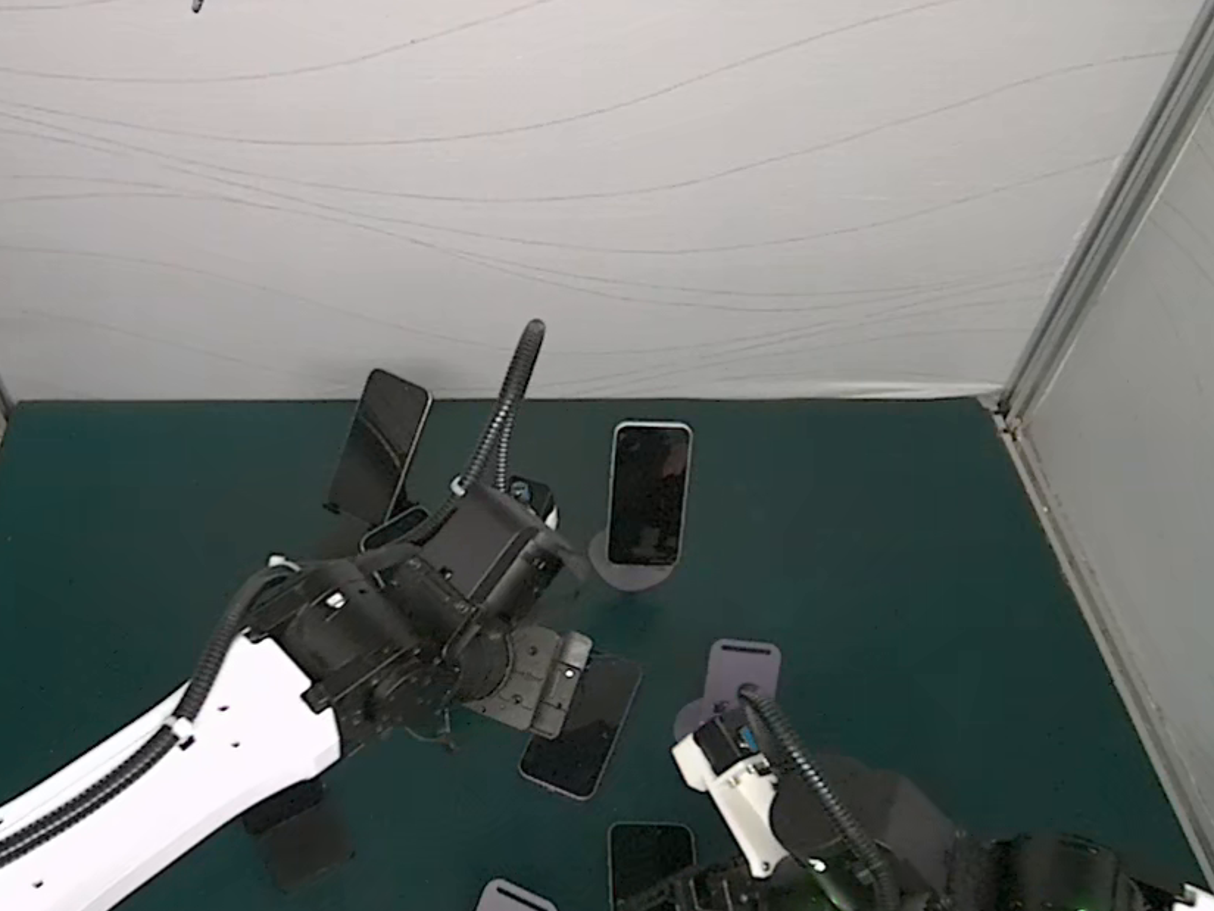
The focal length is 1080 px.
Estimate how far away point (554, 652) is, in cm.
65.9
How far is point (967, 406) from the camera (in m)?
1.270
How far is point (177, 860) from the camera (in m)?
0.480
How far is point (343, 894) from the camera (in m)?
0.903
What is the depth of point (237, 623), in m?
0.504
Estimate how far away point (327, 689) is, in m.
0.482
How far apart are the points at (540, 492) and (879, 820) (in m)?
0.273
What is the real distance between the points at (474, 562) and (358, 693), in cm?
10.1
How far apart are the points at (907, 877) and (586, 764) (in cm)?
45.8
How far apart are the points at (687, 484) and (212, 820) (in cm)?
64.7
